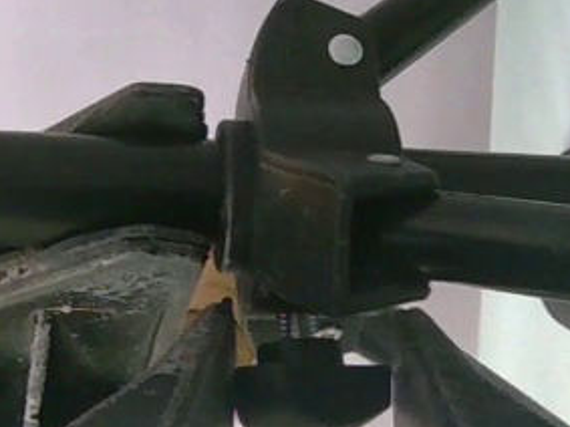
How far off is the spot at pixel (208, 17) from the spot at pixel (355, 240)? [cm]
Close to 59.4 centimeters.
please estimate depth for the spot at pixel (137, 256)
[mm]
Depth: 142 millimeters.
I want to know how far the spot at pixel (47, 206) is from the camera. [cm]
Approximately 14.1 centimeters.
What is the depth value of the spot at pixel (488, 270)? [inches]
Approximately 4.8 inches.
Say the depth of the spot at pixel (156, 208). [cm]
About 14.2 centimeters from the camera.
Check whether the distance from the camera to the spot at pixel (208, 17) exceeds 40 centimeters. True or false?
True
